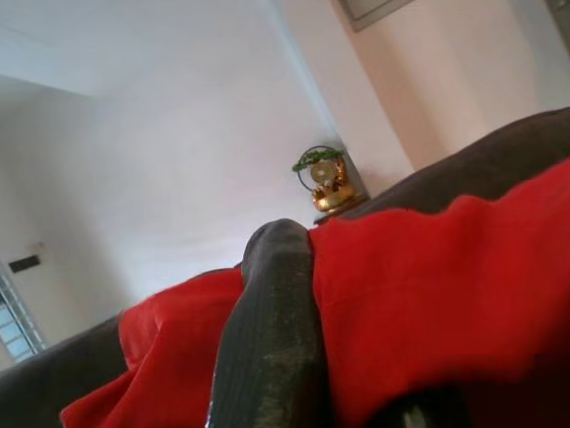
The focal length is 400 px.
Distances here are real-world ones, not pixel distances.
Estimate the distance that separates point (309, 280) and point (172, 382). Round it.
about 0.04 m
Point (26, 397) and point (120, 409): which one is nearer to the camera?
point (120, 409)
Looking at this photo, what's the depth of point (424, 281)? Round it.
about 0.06 m
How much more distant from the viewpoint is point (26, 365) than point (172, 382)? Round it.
about 0.82 m
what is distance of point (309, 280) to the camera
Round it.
about 0.06 m
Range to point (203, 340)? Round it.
about 0.08 m
